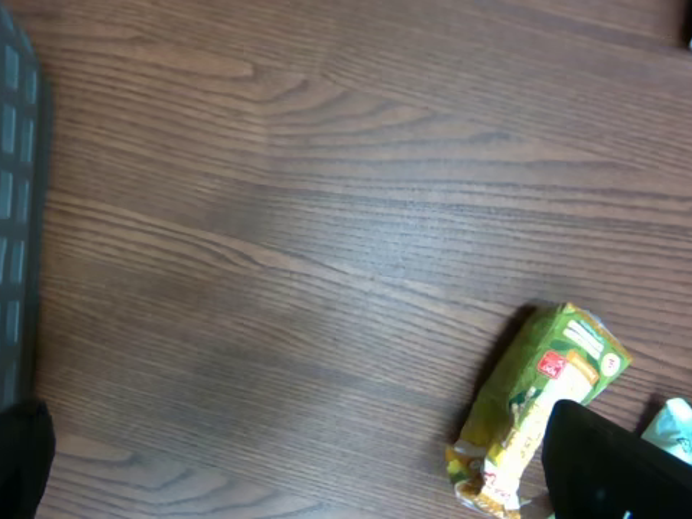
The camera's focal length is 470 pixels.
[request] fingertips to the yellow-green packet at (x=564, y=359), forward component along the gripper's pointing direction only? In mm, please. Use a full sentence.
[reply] Along where the gripper points, the separation between its tips and the yellow-green packet at (x=564, y=359) is 151 mm.
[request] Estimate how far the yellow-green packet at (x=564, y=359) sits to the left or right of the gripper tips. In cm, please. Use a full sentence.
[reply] To line the gripper up with the yellow-green packet at (x=564, y=359), it needs to move 16.2 cm right.
